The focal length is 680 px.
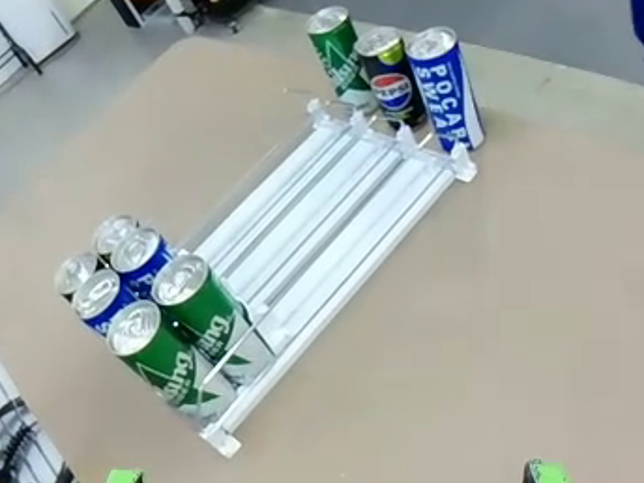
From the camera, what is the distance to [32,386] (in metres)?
0.752

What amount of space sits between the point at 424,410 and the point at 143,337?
0.233 meters

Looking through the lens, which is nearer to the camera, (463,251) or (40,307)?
(463,251)

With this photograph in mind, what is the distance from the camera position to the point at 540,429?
1.606 ft

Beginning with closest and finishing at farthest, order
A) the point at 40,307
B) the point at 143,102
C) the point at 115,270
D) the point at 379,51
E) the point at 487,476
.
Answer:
1. the point at 487,476
2. the point at 115,270
3. the point at 379,51
4. the point at 40,307
5. the point at 143,102

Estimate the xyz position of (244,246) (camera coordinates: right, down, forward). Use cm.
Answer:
(-8.5, 0.5, 74.3)

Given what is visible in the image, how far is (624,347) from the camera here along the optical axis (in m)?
0.504

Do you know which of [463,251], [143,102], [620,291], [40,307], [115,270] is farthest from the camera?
[143,102]

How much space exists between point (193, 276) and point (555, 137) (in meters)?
0.397

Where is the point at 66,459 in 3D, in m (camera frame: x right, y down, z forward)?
(-0.271, 0.227, 0.656)

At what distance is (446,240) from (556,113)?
1.469 meters

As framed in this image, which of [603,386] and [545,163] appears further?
[545,163]

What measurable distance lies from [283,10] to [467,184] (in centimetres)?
258.1

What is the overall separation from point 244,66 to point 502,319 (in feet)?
2.068

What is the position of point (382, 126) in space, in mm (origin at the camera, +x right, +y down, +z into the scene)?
(71, -135, 789)

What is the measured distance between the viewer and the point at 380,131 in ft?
2.565

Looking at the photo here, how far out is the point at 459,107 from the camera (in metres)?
0.665

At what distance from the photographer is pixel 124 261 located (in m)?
0.587

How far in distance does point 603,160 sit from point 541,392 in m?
0.258

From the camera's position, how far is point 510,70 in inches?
84.36

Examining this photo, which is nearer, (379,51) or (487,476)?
(487,476)

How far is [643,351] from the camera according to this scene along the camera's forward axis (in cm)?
49.5

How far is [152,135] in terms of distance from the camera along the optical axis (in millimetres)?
998
